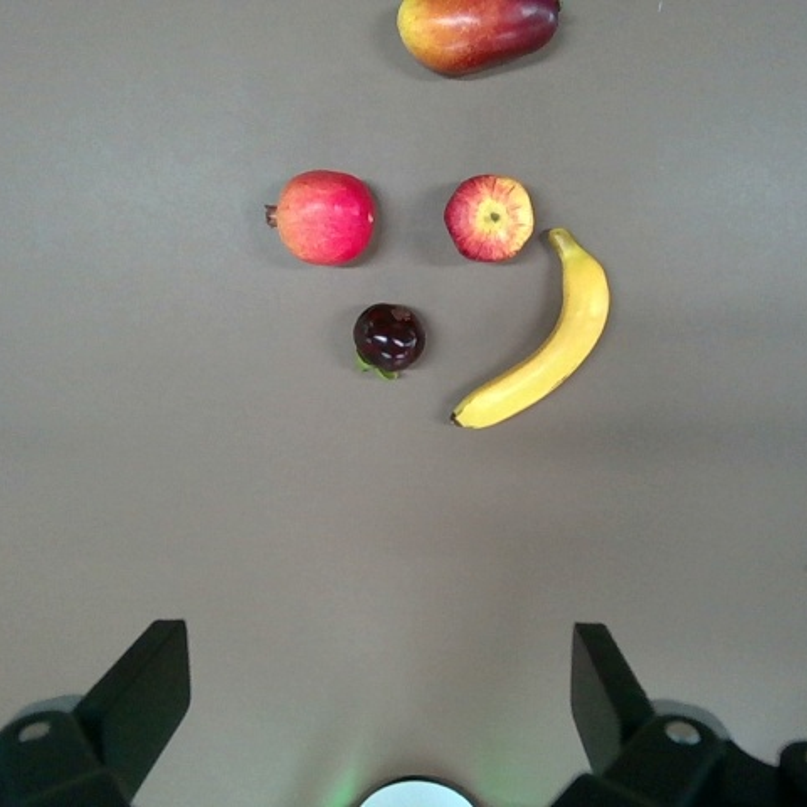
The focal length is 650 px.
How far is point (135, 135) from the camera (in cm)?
55.7
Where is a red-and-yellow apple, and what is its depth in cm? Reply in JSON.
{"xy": [488, 210], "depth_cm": 50.4}
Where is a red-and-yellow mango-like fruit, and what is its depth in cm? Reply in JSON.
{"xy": [458, 37], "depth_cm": 48.9}
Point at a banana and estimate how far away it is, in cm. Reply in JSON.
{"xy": [543, 370], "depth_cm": 56.0}
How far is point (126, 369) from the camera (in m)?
0.609
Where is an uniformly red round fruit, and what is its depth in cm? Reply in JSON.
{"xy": [323, 210], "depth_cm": 50.4}
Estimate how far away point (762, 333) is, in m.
0.585
